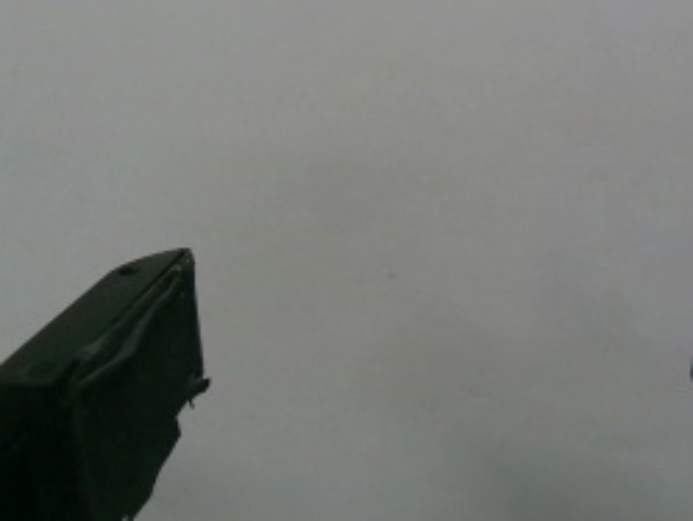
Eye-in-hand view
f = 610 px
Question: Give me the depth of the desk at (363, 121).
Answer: 19.5 cm

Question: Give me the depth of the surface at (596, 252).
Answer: 16.5 cm

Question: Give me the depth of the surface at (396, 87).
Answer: 20.1 cm

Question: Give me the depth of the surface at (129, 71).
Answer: 21.5 cm

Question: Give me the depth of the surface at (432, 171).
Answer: 18.3 cm

